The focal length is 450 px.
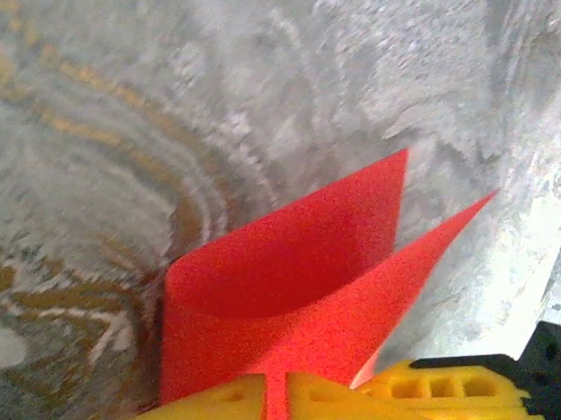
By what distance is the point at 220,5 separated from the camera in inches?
2.80

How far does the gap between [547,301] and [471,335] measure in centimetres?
43.4

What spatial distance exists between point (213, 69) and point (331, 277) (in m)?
0.070

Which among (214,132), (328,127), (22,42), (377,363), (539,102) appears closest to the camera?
(22,42)

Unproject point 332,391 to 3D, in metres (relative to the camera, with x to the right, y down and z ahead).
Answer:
(0.009, 0.032, 0.078)

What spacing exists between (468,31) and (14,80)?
137 mm

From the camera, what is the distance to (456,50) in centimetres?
14.3

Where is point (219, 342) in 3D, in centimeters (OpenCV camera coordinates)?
(-1.3, 2.7, 9.1)

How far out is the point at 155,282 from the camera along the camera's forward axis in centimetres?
7.8

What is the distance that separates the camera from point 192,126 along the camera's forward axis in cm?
7.4

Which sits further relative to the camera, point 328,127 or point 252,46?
point 328,127

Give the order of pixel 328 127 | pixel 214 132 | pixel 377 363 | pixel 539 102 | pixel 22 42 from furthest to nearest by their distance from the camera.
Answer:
1. pixel 539 102
2. pixel 377 363
3. pixel 328 127
4. pixel 214 132
5. pixel 22 42

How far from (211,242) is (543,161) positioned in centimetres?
28.6

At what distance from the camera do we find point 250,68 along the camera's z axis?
3.15 inches

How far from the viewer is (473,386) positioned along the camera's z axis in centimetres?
15.7

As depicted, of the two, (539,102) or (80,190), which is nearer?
(80,190)

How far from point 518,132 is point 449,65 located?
0.107m

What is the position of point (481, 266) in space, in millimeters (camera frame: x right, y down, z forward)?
(116, 33, 262)

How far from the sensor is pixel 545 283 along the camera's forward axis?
1.777 feet

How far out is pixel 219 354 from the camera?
3.64 inches

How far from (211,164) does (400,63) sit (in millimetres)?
65

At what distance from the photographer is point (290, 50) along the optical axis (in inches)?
3.40

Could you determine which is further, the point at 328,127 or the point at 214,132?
the point at 328,127
